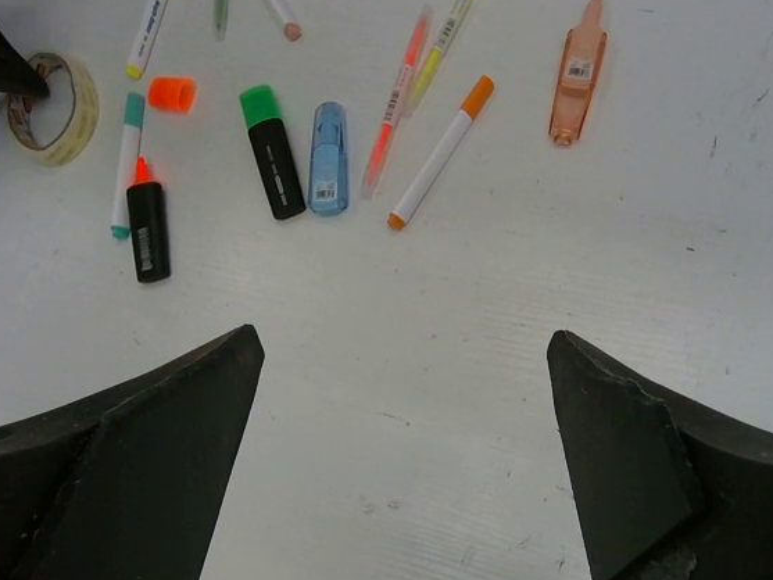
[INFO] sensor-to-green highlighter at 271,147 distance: 389 mm.
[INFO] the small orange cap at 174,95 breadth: 37 mm.
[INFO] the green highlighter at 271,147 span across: 28 mm.
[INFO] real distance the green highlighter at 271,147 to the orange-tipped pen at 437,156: 121 mm.
